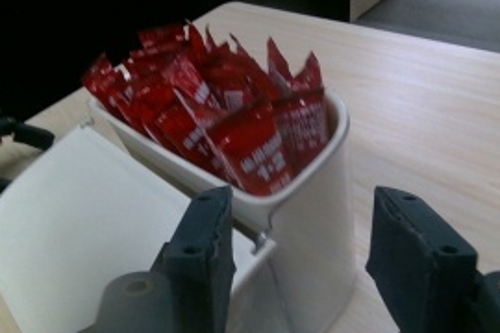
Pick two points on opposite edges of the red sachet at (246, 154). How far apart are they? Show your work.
Actual size ~ 2.3 cm
Opposite edges: (225, 163), (281, 142)
Size in pixels = sqrt((281 - 225)**2 + (163 - 142)**2) = 60 px
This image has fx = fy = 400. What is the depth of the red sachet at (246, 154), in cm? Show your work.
Distance from the camera = focal length * actual size / size in pixels = 400 * 2.3 / 60 = 15.3 cm
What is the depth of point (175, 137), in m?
0.20
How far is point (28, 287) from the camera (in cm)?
18.1
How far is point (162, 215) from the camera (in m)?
0.19
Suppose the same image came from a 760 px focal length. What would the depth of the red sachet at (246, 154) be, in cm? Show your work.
Distance from the camera = focal length * actual size / size in pixels = 760 * 2.3 / 60 = 29.1 cm
